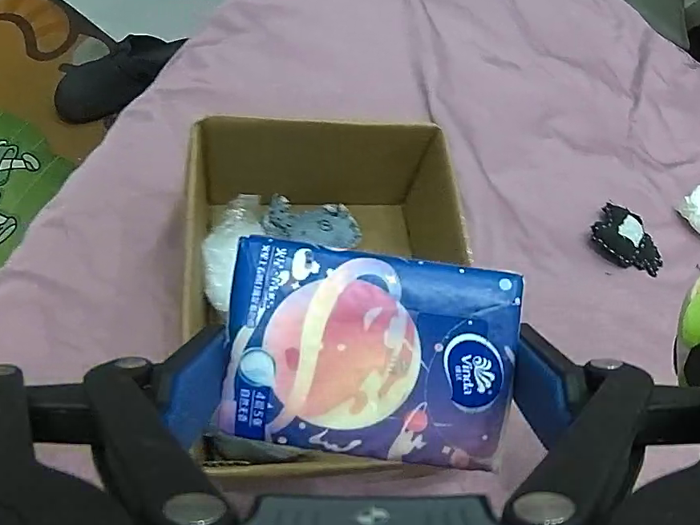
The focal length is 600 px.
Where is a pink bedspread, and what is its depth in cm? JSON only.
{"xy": [386, 14], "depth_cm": 55.0}
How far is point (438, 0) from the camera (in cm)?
57.8
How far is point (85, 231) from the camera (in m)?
0.373
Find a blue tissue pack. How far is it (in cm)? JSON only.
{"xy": [360, 353], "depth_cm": 13.0}
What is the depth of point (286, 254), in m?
0.138
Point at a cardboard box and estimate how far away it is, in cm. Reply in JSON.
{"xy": [391, 173], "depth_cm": 40.6}
